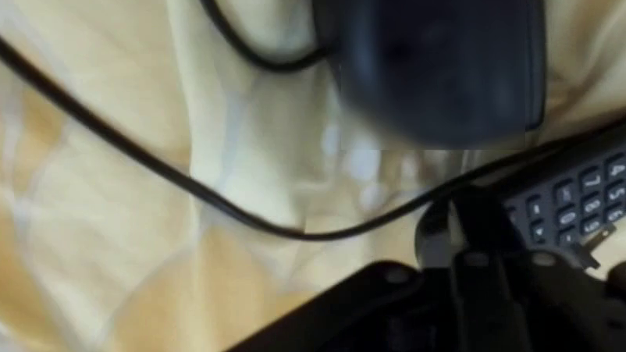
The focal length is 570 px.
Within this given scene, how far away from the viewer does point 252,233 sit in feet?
0.74

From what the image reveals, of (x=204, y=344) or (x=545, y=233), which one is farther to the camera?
(x=204, y=344)

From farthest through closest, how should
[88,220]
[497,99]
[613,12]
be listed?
[88,220]
[613,12]
[497,99]

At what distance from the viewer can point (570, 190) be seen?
7.87 inches

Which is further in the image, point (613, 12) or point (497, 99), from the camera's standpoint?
point (613, 12)

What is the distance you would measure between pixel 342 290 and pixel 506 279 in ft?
0.12

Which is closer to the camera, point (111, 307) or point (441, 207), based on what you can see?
point (441, 207)

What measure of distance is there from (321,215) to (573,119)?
10.4 centimetres

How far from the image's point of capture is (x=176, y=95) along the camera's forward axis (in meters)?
0.20

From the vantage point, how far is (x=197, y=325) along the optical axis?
9.81 inches

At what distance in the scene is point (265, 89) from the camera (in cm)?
19.2

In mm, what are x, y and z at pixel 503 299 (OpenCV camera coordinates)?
(35, 23, 103)

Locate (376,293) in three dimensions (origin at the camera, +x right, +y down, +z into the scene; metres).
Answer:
(0.013, 0.023, 0.112)

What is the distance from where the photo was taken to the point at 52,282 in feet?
0.77

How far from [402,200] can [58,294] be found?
0.14 m

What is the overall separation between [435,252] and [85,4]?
5.50 inches

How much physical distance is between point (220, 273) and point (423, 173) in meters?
0.09

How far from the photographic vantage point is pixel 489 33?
0.16m

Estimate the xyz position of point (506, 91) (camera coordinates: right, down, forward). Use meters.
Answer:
(0.060, -0.026, 0.173)

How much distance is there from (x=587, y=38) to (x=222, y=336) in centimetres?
19.0

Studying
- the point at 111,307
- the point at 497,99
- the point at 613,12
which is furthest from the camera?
the point at 111,307

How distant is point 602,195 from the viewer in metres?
0.21

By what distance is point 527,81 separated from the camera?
6.74 inches
